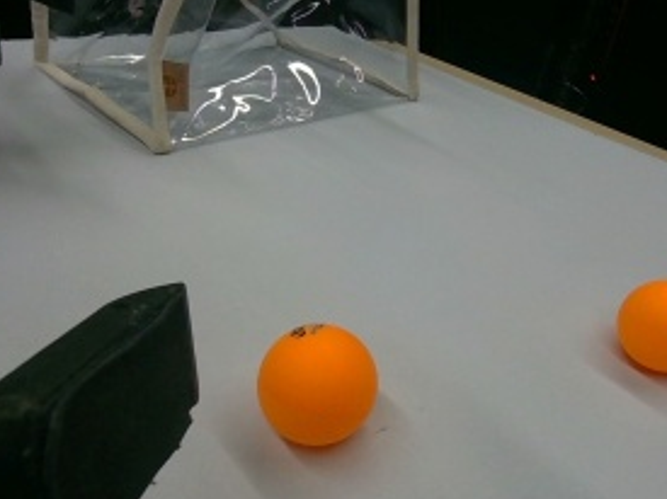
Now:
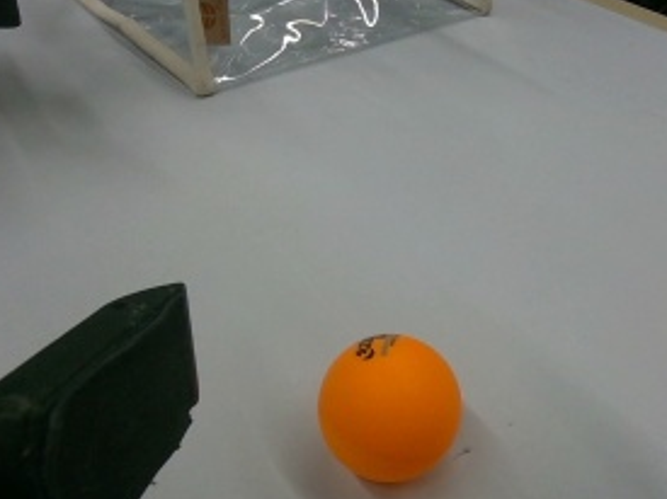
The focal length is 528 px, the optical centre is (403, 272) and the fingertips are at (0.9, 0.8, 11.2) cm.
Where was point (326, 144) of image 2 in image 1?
[270, 195]
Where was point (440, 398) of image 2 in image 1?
[360, 371]
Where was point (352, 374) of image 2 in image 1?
[287, 350]
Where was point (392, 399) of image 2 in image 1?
[319, 367]
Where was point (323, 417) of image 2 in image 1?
[261, 389]
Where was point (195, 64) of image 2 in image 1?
[154, 126]
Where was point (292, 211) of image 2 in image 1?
[237, 246]
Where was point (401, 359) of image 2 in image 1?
[327, 339]
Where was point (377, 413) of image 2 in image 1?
[306, 378]
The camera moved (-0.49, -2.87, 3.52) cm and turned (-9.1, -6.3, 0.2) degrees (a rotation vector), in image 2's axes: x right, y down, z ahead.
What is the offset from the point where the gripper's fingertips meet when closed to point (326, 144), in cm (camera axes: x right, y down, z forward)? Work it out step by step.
Match in image 1: (270, 195)
Lens distortion: small
Without the rotation = (270, 195) rotated by (9.1, 6.3, -0.2) degrees = (326, 110)
Shift in y = 110 - 144 = -34 px
Pixels from centre = 110 - 272 = -162 px
Depth = (focal length * move down - pixels from centre * move ahead) / shift = (528 * (-2.87) - (-162) * 3.52) / (-34) = (-1515.36 - (-570.24)) / (-34) = -945.12 / (-34) = 27.8 cm
Right of the camera = (x - centre x) * depth / focal length = (326 - 403) * 27.8 / 528 = -4.1 cm
Down from the camera = (y - centre y) * depth / focal length = (144 - 272) * 27.8 / 528 = -6.7 cm
From the fingertips = (right, down, depth) - fingertips = (-4.1, -6.7, 27.8) - (0.9, 0.8, 11.2) = (-5.0, -7.5, 16.6) cm
If I closed now, would that point be between the fingertips? no
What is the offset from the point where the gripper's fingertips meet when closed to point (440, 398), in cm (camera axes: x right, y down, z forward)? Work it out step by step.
Match in image 1: (360, 371)
Lens distortion: small
Without the rotation = (360, 371) rotated by (9.1, 6.3, -0.2) degrees = (419, 286)
Shift in y = 286 - 398 = -112 px
Pixels from centre = 286 - 272 = 14 px
Depth = (focal length * move down - pixels from centre * move ahead) / shift = (528 * (-2.87) - 14 * 3.52) / (-112) = (-1515.36 - 49.28) / (-112) = -1564.64 / (-112) = 14.0 cm
Right of the camera = (x - centre x) * depth / focal length = (440 - 403) * 14.0 / 528 = 1.0 cm
Down from the camera = (y - centre y) * depth / focal length = (398 - 272) * 14.0 / 528 = 3.3 cm
From the fingertips = (right, down, depth) - fingertips = (1.0, 3.3, 14.0) - (0.9, 0.8, 11.2) = (0.1, 2.5, 2.8) cm
If I closed now, would that point be between the fingertips? no
